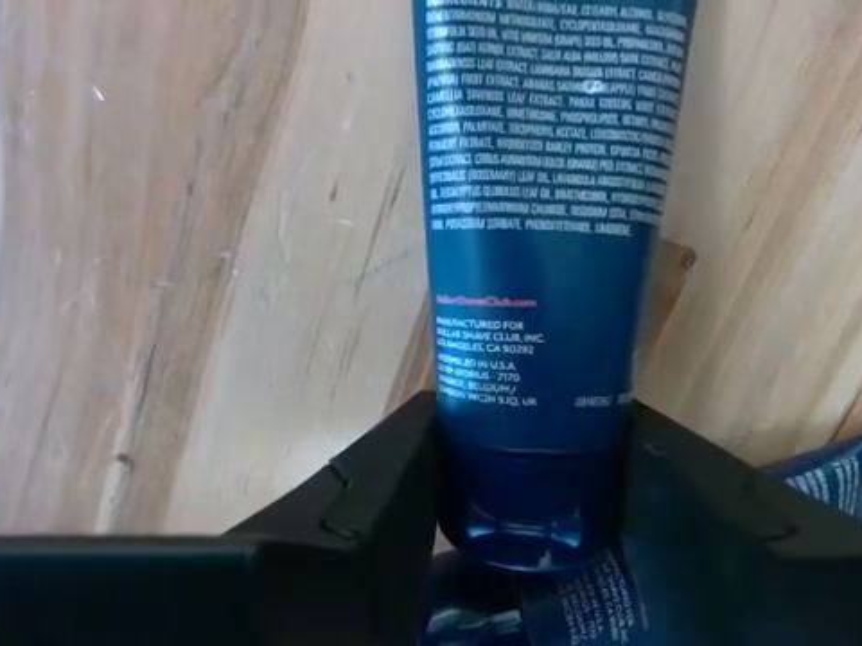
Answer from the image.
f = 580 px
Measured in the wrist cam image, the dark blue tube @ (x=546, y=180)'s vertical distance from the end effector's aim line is 4.7 cm up.
